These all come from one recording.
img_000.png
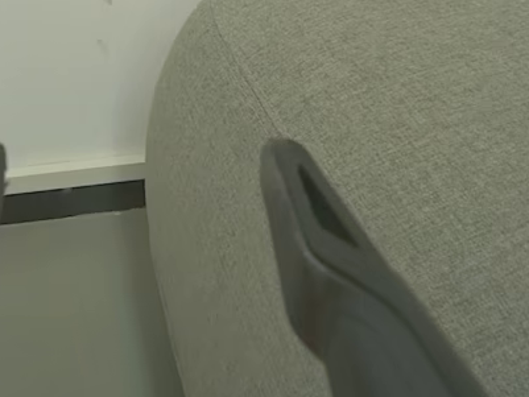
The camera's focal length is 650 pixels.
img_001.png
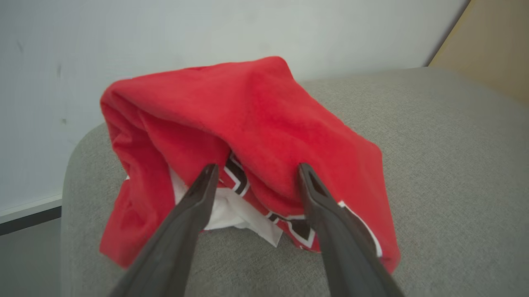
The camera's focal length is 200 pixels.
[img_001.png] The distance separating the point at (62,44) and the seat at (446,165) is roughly 50.8 centimeters.
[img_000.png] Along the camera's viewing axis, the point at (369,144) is 26.8 centimeters out.
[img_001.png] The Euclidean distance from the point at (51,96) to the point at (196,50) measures 23.3 centimeters.
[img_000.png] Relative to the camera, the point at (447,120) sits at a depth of 26.7 centimeters.
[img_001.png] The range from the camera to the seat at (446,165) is 21.6 centimeters.
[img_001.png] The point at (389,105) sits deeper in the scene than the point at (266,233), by 16.3 centimeters.
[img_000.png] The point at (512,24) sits 31.7 centimeters from the camera.
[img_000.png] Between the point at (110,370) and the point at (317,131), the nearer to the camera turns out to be the point at (317,131).
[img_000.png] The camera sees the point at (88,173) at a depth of 61.3 centimeters.
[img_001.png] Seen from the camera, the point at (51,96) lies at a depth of 28.9 centimeters.
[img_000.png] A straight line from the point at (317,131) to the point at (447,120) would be 5.2 centimeters long.
